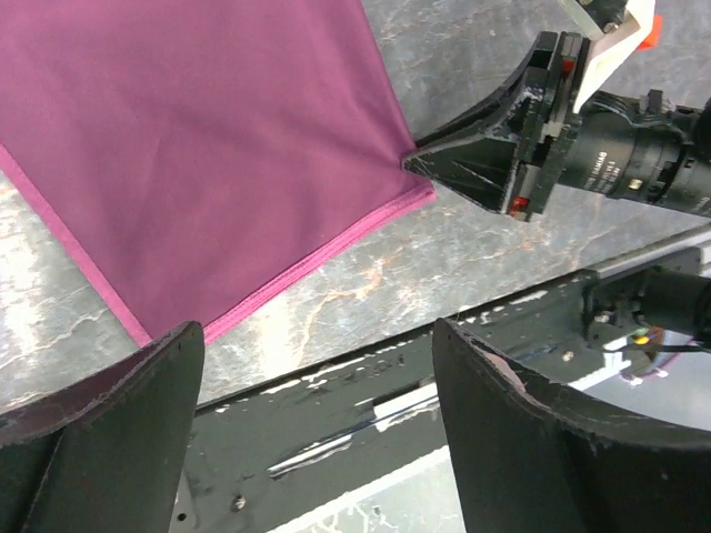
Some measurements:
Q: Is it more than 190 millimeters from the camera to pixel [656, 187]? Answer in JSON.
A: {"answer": true}
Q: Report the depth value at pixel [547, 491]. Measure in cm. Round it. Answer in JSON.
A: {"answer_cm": 8}
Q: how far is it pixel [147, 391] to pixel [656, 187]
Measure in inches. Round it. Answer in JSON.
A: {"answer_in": 11}
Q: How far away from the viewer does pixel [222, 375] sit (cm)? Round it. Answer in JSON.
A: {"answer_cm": 33}
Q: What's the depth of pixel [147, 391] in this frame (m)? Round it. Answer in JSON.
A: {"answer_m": 0.10}
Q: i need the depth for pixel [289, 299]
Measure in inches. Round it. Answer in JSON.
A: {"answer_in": 14}
